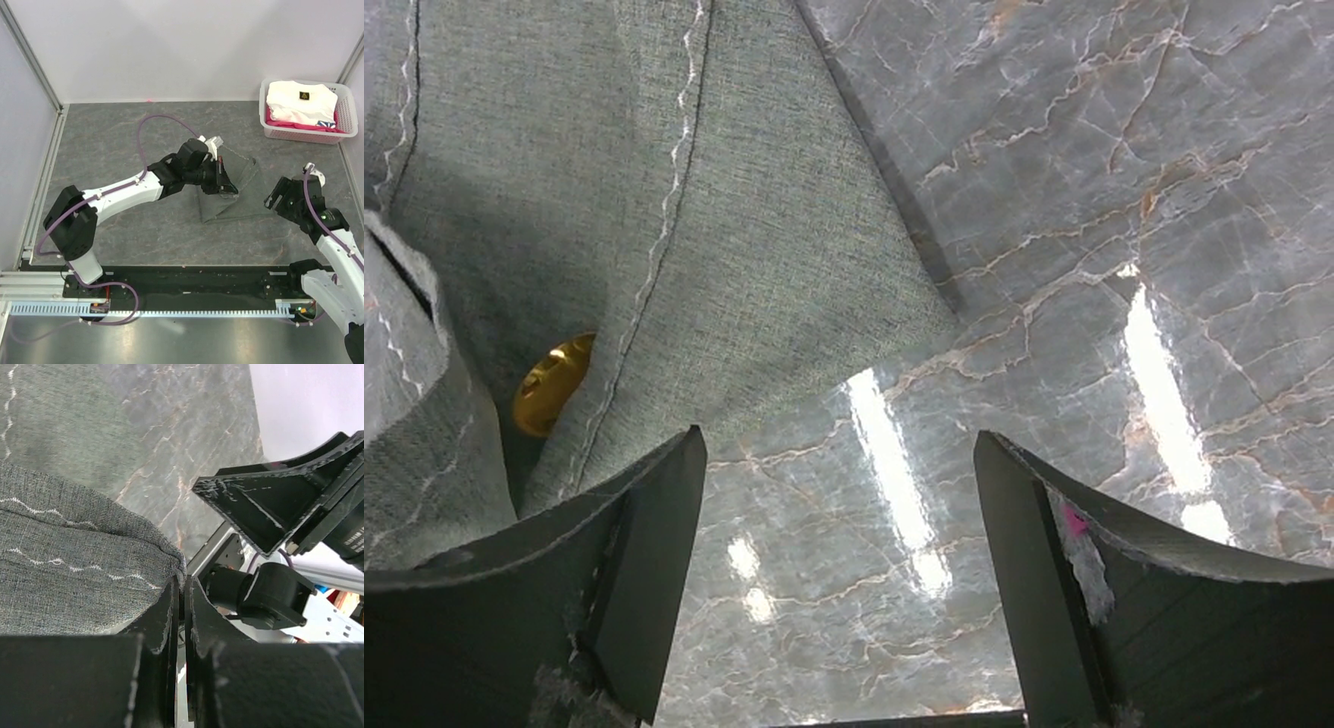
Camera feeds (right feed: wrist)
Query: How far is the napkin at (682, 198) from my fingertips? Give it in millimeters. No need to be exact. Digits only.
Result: 168
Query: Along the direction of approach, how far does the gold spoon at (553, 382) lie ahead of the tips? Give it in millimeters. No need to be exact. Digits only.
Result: 101
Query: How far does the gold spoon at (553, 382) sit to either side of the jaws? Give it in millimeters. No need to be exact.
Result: left: 140
